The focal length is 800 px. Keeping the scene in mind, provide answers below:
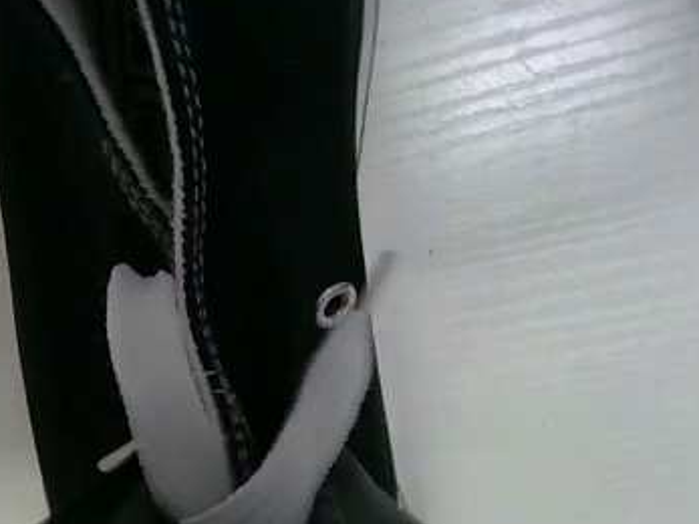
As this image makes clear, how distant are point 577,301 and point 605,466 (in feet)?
0.17

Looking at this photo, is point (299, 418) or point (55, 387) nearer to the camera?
point (299, 418)

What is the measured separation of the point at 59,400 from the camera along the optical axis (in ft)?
0.55

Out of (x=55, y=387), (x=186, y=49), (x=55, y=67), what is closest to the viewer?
(x=186, y=49)

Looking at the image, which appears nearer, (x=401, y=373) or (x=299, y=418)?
(x=299, y=418)

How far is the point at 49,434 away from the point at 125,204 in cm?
7.5

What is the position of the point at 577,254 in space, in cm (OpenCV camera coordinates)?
(4.8, -0.1, 17.5)

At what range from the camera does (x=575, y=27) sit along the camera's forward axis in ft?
0.50

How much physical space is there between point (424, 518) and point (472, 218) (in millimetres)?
88

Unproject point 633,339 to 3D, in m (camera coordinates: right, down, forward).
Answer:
(0.064, 0.018, 0.187)

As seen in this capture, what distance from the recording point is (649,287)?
0.593ft

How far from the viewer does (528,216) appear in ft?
0.56

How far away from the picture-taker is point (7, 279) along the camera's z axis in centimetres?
16.6

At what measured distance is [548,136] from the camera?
0.16m

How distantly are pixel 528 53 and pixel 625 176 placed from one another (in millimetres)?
34

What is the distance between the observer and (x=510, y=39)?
6.00 inches

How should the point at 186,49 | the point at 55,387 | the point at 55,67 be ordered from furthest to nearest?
the point at 55,387, the point at 55,67, the point at 186,49

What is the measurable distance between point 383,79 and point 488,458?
3.98 inches

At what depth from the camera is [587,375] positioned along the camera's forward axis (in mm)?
191

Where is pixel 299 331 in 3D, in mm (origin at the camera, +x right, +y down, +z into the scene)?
(-8, 11, 124)

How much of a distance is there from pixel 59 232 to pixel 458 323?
0.09 m

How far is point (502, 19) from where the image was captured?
0.15 meters

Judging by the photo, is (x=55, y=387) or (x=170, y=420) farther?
(x=55, y=387)
